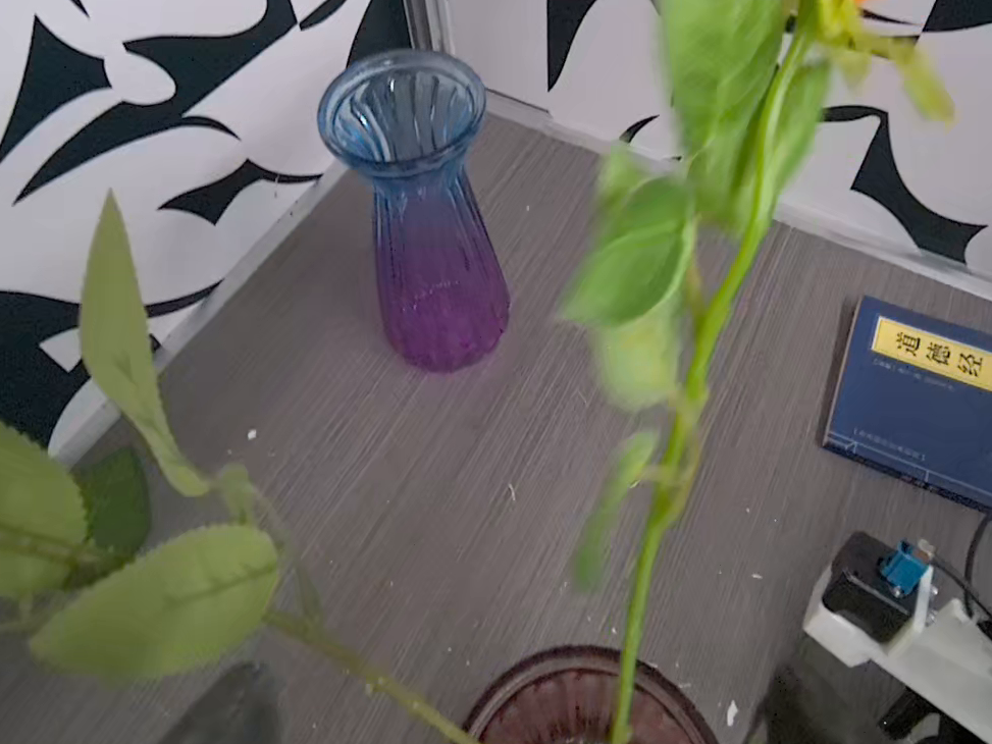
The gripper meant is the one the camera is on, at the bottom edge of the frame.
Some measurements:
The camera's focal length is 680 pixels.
<question>hmm, the purple vase seen at 403,105... left of my hand or right?</question>
<answer>From what I can see, left.</answer>
<question>How far forward, along the gripper's axis, is the purple vase seen at 403,105 from the tips of the jaws? Round it.</question>
<answer>37 cm or so.</answer>
